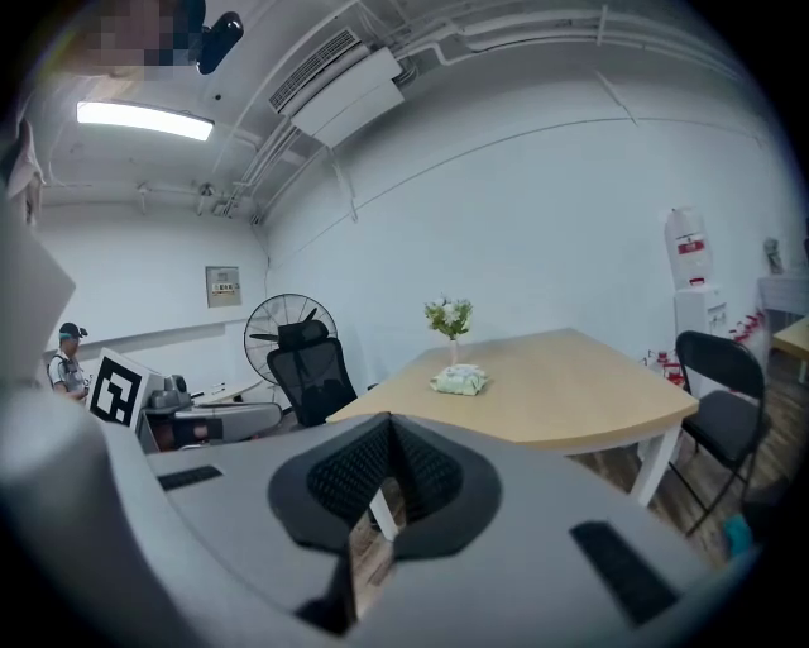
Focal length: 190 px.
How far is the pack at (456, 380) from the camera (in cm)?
63.1
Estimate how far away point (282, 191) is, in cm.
198.9
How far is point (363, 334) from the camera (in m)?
1.75
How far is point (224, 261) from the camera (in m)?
1.96
